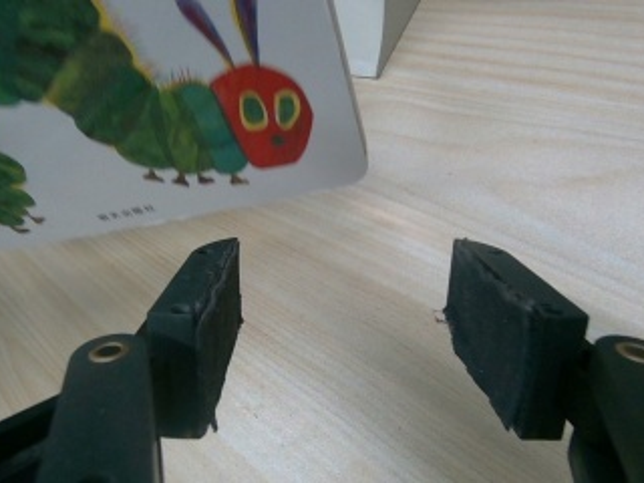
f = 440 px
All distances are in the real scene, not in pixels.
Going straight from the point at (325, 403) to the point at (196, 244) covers 100 millimetres.
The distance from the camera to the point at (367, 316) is 166 millimetres.
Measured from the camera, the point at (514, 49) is 191 millimetres away.
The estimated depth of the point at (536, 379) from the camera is 70 millimetres.
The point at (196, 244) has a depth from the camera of 212 millimetres.
